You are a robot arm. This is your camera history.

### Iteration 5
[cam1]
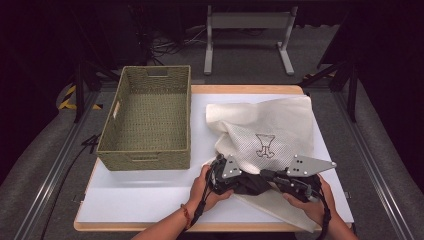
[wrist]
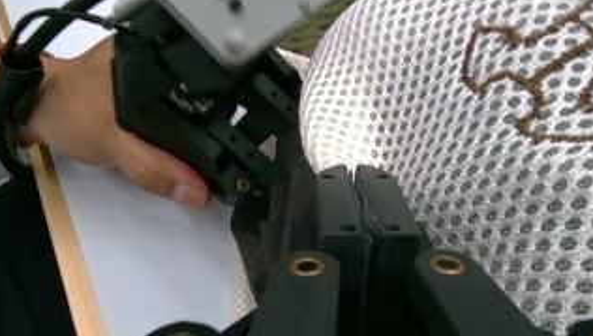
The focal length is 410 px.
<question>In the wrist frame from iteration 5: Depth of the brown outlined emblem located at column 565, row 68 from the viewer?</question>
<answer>9.3 cm</answer>

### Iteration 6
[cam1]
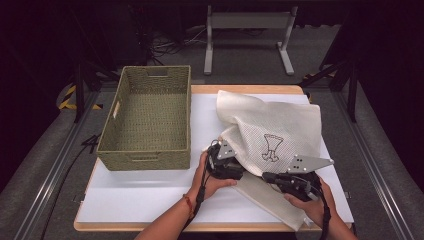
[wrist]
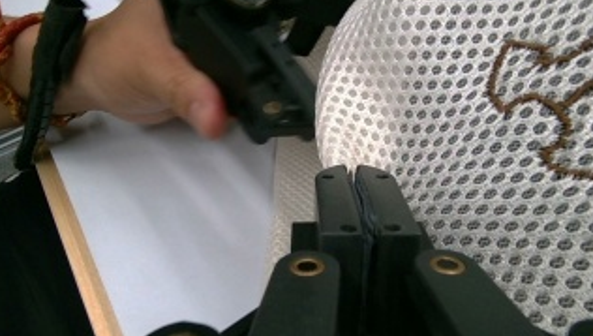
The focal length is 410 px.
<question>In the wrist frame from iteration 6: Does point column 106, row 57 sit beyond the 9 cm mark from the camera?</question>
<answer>Yes</answer>
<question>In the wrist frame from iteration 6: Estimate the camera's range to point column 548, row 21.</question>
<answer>10.1 cm</answer>
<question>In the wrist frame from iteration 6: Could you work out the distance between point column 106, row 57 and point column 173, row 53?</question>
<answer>4.4 cm</answer>
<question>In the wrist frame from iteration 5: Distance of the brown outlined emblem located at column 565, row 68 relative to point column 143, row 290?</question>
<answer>21.4 cm</answer>
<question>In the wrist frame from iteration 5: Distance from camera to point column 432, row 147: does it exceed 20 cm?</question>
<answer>No</answer>
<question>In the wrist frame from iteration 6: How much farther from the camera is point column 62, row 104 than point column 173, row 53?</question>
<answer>6.1 cm</answer>
